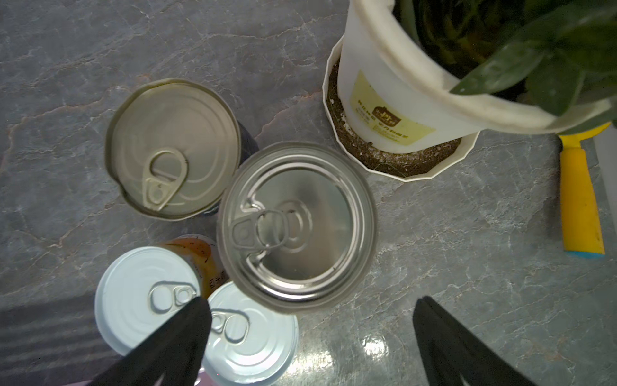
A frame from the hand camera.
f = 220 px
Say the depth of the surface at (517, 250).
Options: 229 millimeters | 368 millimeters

229 millimeters

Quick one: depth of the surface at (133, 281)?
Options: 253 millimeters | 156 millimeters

156 millimeters

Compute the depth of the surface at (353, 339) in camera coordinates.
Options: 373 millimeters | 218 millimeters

218 millimeters

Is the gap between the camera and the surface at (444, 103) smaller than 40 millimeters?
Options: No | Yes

No

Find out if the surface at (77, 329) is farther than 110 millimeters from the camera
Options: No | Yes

Yes

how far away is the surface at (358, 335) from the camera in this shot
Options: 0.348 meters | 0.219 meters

0.219 meters

